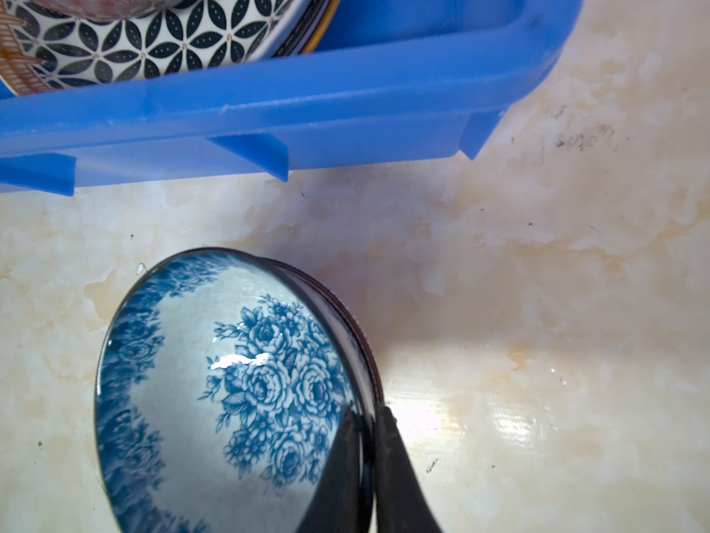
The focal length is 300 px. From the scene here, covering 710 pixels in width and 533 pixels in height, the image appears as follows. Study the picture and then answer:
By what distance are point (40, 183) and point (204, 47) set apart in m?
0.123

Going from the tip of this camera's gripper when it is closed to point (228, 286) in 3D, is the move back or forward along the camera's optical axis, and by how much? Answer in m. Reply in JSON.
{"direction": "forward", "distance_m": 0.033}

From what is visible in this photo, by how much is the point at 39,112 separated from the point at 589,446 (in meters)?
0.251

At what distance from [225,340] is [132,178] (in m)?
0.125

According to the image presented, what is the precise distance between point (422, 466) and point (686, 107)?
21.2 centimetres

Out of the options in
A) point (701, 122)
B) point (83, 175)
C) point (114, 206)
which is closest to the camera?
point (701, 122)

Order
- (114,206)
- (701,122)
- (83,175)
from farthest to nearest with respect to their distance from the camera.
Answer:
(114,206) > (83,175) > (701,122)

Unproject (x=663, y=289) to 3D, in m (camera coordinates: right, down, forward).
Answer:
(0.147, 0.010, 0.137)

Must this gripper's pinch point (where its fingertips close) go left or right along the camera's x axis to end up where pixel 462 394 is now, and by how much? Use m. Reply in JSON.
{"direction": "right", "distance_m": 0.055}

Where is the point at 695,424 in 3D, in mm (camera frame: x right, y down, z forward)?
(159, 69, 136)

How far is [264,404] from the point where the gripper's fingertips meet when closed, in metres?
0.072

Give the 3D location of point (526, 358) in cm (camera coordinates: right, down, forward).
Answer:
(8.8, 4.4, 15.2)

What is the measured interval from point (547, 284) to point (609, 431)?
0.072 metres

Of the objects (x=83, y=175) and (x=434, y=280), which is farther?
(x=83, y=175)

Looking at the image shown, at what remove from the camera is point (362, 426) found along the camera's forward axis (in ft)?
0.279

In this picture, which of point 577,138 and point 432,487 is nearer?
point 577,138

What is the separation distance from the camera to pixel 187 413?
144mm

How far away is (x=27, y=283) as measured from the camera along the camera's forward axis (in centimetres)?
22.7

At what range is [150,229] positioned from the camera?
0.202m

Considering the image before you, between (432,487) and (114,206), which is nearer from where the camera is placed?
(432,487)

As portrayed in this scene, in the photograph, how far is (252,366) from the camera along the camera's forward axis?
0.495 ft

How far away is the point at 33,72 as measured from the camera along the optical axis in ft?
0.488

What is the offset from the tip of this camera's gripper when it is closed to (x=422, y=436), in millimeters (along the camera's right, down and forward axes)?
(34, 40, 69)

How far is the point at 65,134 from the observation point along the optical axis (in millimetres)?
92

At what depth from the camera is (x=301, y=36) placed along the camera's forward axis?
0.119 m

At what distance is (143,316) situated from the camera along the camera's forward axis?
124 mm

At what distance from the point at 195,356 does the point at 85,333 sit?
13.3 centimetres
